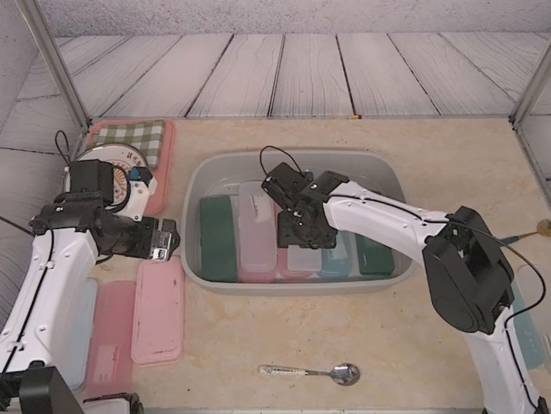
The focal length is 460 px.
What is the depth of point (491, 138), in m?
1.202
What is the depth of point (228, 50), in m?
1.112
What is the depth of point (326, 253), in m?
0.958
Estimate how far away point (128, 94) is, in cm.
121.1
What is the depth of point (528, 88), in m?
1.180
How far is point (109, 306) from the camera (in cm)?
88.6
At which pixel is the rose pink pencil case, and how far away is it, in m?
(110, 361), 0.824 m
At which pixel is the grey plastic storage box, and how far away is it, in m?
(223, 236), 0.965 m
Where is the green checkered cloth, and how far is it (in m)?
(145, 135), 1.185 m
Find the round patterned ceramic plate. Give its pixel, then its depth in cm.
(122, 157), 112.1 cm
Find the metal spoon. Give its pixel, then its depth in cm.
(347, 374), 79.6 cm
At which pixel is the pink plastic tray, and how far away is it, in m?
(161, 175), 1.110 m
